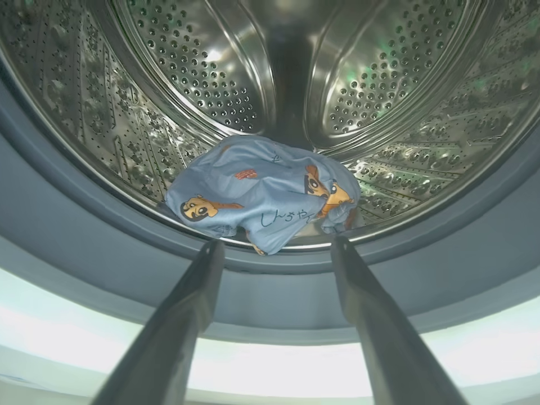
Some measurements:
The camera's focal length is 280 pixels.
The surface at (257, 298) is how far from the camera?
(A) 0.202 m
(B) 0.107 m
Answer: (A)
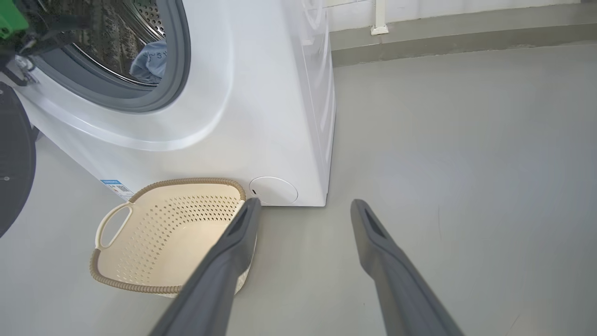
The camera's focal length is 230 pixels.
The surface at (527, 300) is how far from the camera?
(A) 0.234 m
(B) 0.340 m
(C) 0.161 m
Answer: (B)
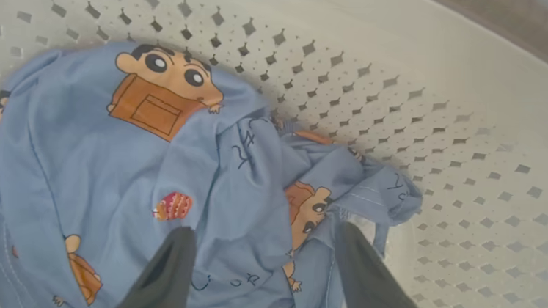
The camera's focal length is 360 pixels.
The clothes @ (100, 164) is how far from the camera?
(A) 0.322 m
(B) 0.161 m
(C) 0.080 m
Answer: (B)
